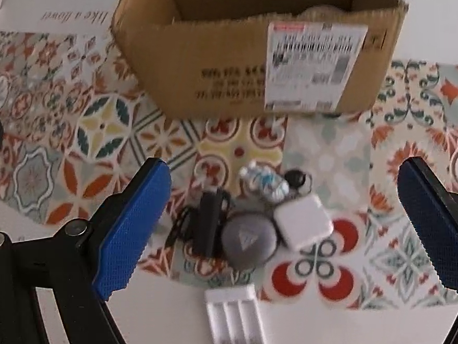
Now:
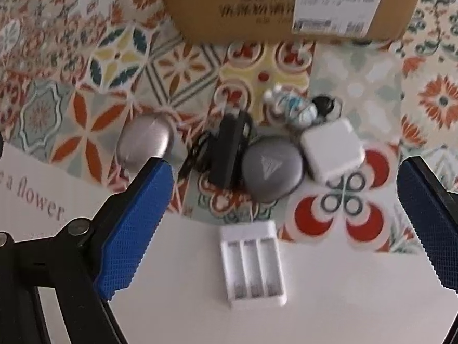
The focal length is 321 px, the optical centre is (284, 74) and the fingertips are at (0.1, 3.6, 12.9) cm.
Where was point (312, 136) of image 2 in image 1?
[284, 211]
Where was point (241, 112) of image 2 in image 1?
[219, 189]
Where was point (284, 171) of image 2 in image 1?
[260, 243]
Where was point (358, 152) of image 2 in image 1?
[327, 226]
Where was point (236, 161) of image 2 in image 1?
[216, 233]
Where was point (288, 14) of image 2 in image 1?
[260, 97]
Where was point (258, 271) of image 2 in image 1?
[240, 327]
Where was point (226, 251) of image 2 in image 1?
[211, 310]
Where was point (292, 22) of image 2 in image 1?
[264, 102]
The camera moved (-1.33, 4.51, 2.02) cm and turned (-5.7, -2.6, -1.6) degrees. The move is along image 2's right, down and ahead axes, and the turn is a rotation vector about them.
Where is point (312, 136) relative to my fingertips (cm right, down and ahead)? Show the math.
Match in image 1: (284, 211)
Lens distortion: too large to triangulate
Depth ≈ 25.8 cm
Right of the camera = (x - centre x) · depth / focal length = (312 - 284) · 25.8 / 321 = 2.3 cm
Down from the camera = (y - centre y) · depth / focal length = (136 - 74) · 25.8 / 321 = 5.0 cm
Offset = (right, down, depth) - fingertips = (2.3, 5.0, 25.8) - (0.1, 3.6, 12.9) = (2.2, 1.4, 12.9) cm
If I closed now, would that point be between the fingertips? no
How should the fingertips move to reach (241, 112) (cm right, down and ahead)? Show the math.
Match in image 1: (219, 189)
Lens distortion: too large to triangulate
Depth ≈ 27.4 cm
Right of the camera = (x - centre x) · depth / focal length = (241 - 284) · 27.4 / 321 = -3.7 cm
Down from the camera = (y - centre y) · depth / focal length = (112 - 74) · 27.4 / 321 = 3.2 cm
Offset = (right, down, depth) - fingertips = (-3.7, 3.2, 27.4) - (0.1, 3.6, 12.9) = (-3.8, -0.4, 14.5) cm
If I closed now, would that point be between the fingertips? no
